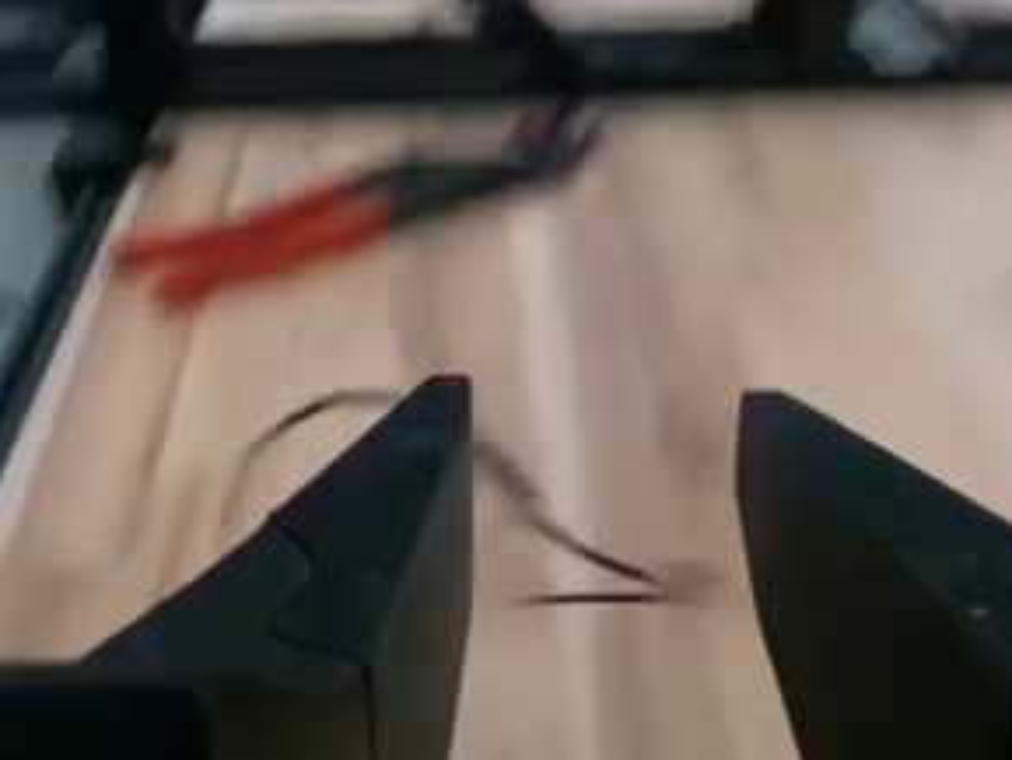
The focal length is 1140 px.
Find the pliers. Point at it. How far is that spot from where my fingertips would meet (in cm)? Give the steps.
Where the fingertips would meet: pixel (616, 431), depth: about 10.9 cm
Pliers: pixel (348, 211), depth: about 51.3 cm
Ahead = object depth - fingertip depth = 51.3 - 10.9 = 40.4 cm
Right of the fingertips: about -8.2 cm
Down from the fingertips: about -3.0 cm
Straight-line distance = sqrt(ahead^2 + right^2 + down^2) = sqrt(40.4^2 + (-8.2)^2 + (-3.0)^2) = 41.3 cm
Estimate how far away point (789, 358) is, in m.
0.433
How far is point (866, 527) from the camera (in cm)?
7.6
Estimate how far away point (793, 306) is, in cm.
46.4
